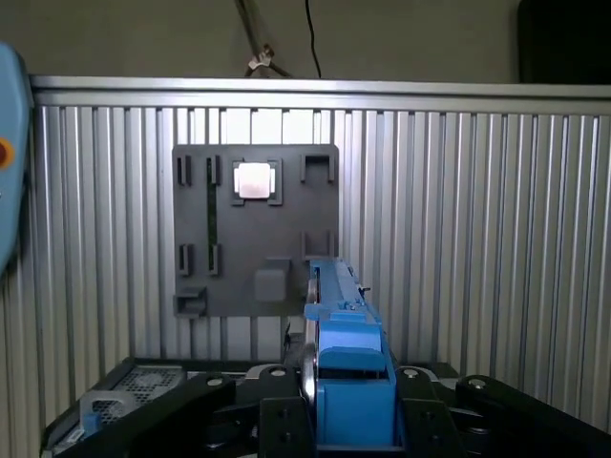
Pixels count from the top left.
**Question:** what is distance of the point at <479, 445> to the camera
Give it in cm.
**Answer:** 11 centimeters

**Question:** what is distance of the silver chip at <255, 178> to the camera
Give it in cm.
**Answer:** 45 centimeters

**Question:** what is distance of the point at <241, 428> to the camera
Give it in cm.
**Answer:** 11 centimeters

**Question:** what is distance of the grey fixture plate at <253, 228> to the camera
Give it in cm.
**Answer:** 47 centimeters

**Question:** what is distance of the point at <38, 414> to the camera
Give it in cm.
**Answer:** 48 centimeters

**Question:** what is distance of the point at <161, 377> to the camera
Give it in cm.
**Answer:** 45 centimeters

